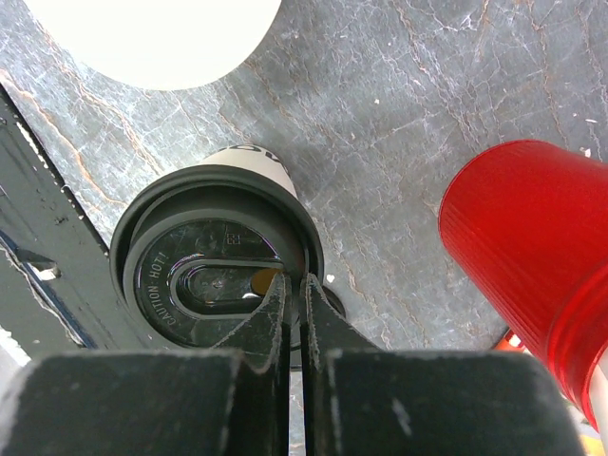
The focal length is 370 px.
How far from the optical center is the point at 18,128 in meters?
0.239

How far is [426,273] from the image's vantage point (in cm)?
29.7

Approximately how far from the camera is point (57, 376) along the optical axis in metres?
0.033

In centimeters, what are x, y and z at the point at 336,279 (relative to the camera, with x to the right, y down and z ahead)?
(2.7, 4.1, 29.7)

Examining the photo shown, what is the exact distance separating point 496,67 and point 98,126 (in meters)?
0.259

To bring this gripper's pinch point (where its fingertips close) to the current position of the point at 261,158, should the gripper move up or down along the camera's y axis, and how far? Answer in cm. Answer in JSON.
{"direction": "up", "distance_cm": 6.0}

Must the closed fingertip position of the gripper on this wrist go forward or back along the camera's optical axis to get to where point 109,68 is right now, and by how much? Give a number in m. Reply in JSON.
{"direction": "back", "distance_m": 0.023}

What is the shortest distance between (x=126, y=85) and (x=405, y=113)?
0.179 meters

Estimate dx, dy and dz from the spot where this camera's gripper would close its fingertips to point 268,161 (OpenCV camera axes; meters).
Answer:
(-0.017, -0.059, 0.063)

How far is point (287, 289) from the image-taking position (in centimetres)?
13.5

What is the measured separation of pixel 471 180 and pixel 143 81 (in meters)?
0.205

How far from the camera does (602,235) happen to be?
15.0 cm

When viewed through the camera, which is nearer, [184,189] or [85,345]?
[184,189]

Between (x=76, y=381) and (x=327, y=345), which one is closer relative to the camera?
(x=76, y=381)

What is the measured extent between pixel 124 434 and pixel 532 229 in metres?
0.198

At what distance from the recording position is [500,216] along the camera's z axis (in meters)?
0.206

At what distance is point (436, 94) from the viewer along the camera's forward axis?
23.9cm

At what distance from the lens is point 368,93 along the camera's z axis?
0.237 meters

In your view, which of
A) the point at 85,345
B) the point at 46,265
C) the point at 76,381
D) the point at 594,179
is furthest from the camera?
the point at 85,345

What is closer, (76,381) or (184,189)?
(76,381)

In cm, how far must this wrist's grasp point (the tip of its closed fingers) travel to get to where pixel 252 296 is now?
2.0

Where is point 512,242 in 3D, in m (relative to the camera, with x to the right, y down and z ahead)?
(0.108, 0.007, 0.189)

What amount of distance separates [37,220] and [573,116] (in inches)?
14.99

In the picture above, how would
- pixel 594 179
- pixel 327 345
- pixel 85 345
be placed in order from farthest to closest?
1. pixel 85 345
2. pixel 594 179
3. pixel 327 345

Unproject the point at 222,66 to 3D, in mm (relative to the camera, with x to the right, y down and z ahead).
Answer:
(-28, -56, 128)

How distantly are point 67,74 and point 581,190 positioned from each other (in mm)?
295

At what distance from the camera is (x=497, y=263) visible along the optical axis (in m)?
0.199
